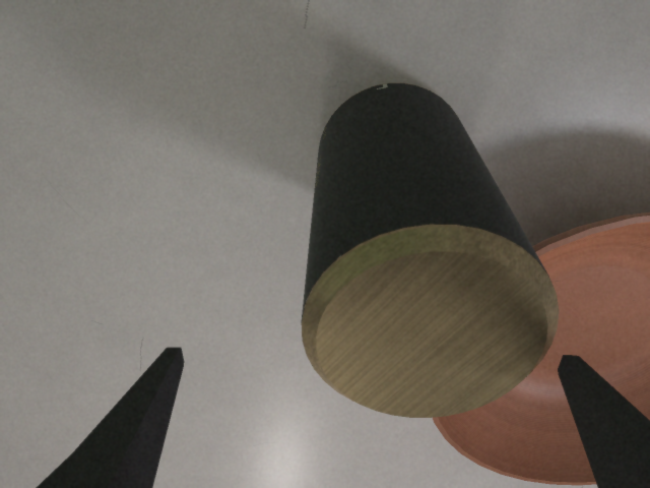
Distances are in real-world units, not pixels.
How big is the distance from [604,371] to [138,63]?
302 millimetres

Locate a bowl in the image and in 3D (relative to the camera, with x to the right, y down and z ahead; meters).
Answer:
[588, 329], at (0.148, 0.048, 0.279)

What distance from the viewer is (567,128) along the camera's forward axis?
0.219m

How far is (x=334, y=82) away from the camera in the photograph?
0.211 metres

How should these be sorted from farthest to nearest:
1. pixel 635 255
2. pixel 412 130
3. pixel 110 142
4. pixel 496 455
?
1. pixel 496 455
2. pixel 635 255
3. pixel 110 142
4. pixel 412 130

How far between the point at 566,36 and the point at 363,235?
144mm

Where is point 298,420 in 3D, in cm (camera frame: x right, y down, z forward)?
(-1.8, 12.0, 33.7)

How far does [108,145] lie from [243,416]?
19.9 cm

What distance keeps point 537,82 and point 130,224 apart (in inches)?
7.97

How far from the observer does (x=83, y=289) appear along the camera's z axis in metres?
0.278

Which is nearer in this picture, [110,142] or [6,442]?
[110,142]

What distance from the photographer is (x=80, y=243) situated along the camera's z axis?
261 millimetres

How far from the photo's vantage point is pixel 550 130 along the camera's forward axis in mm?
220

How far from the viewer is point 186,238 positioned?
257 millimetres

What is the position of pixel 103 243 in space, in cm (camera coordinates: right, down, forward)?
(-11.7, 0.0, 26.1)

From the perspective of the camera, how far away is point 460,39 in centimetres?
20.0

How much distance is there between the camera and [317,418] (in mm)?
335

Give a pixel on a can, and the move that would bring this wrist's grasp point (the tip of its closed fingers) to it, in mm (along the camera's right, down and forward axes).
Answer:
(417, 263), offset (8, -27, -25)
